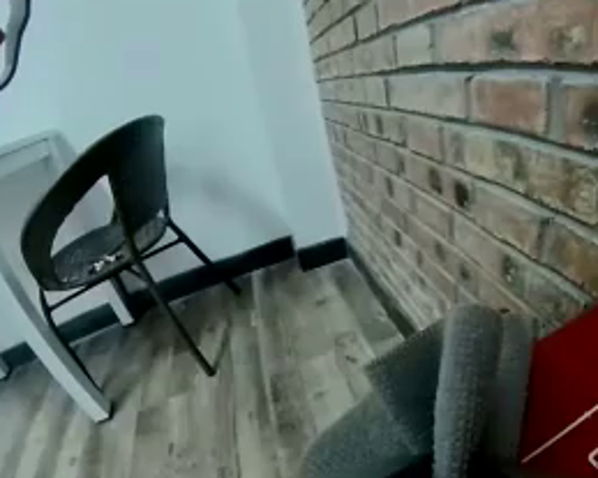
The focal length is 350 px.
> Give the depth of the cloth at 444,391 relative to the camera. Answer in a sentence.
The cloth at 444,391 sits 0.084 meters from the camera.
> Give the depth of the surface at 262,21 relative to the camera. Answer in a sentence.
The surface at 262,21 sits 1.095 meters from the camera.
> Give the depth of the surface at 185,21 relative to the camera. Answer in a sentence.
The surface at 185,21 sits 1.168 meters from the camera.
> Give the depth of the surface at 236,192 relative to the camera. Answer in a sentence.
The surface at 236,192 sits 1.426 meters from the camera.
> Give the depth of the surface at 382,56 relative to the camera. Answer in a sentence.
The surface at 382,56 sits 0.528 meters from the camera.
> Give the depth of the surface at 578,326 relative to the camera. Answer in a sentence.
The surface at 578,326 sits 0.115 meters from the camera.
